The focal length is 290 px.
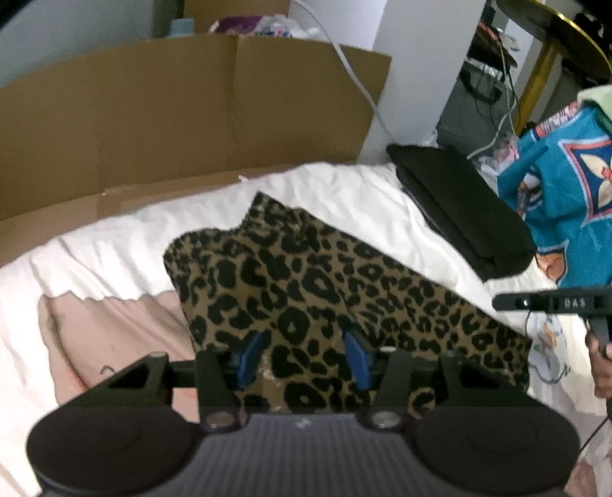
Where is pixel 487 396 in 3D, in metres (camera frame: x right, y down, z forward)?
(0.051, 0.036, 0.060)

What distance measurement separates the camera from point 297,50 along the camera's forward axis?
28.7 cm

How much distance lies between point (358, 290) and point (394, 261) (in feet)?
0.200

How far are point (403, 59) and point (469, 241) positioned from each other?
0.310 metres

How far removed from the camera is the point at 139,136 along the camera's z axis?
307mm

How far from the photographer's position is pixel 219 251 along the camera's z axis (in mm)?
227

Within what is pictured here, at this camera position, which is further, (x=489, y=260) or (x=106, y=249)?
(x=489, y=260)

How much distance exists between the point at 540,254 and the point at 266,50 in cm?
59.9

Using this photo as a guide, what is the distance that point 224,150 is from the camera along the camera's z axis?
1.243 ft

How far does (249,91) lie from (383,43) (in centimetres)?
22.3

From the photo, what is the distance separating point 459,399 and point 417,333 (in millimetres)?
198

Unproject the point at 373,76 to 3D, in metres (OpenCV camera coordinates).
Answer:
(0.104, -0.286, 0.345)

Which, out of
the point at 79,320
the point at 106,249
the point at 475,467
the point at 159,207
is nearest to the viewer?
the point at 475,467

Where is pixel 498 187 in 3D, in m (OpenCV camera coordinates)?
(0.407, -0.166, 0.472)

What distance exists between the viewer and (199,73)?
0.274 m

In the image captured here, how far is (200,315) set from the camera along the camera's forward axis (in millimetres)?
197

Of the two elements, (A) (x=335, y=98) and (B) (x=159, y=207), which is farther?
(A) (x=335, y=98)

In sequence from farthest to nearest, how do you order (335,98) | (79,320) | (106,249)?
(335,98) → (106,249) → (79,320)

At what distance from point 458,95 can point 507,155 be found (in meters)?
0.213

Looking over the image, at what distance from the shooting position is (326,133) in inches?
16.32

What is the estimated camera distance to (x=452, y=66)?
1.248 ft

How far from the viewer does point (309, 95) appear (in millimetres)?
349

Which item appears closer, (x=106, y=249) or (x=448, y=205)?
(x=106, y=249)
